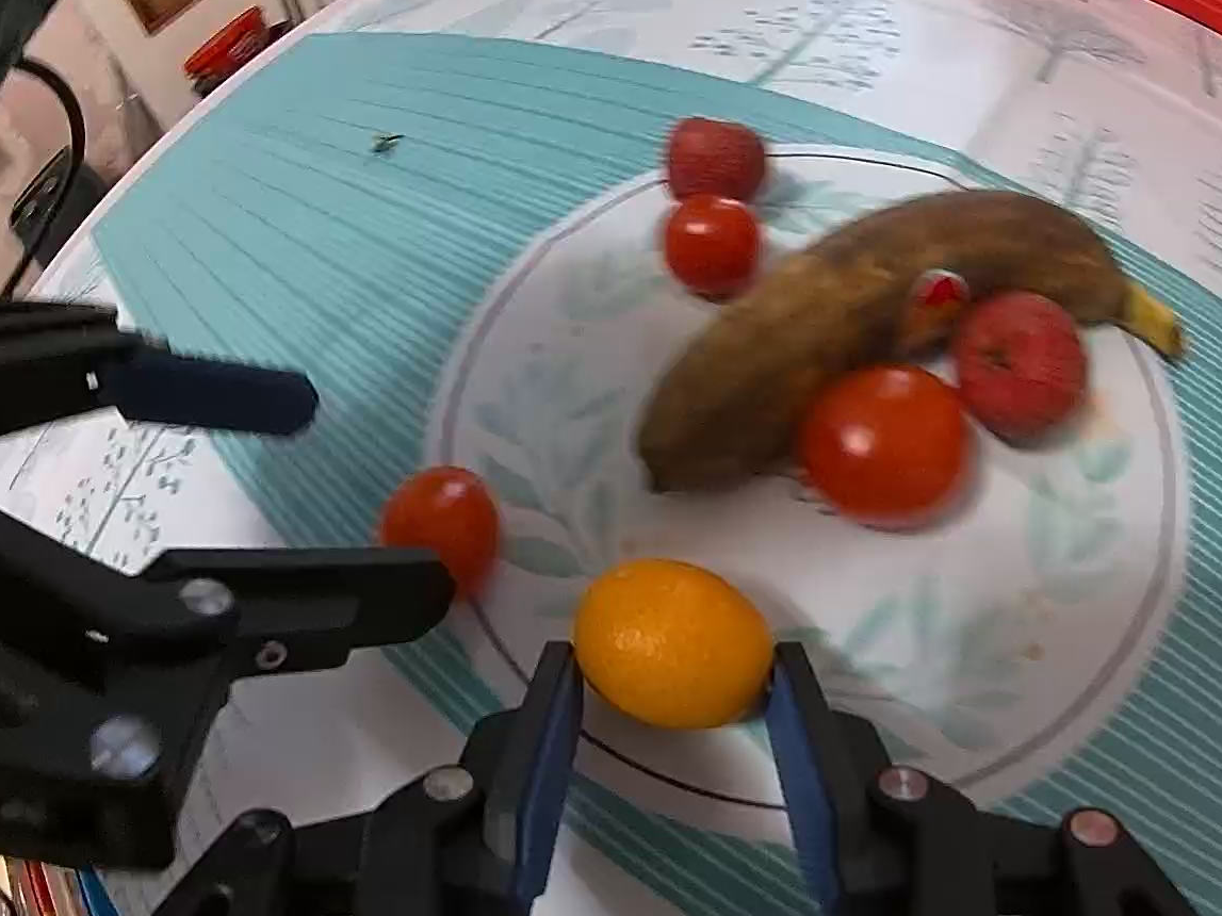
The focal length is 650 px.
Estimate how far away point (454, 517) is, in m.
0.130
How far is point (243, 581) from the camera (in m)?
0.079
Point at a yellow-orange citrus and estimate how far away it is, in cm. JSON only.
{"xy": [672, 643], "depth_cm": 10.6}
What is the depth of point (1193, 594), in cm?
11.9
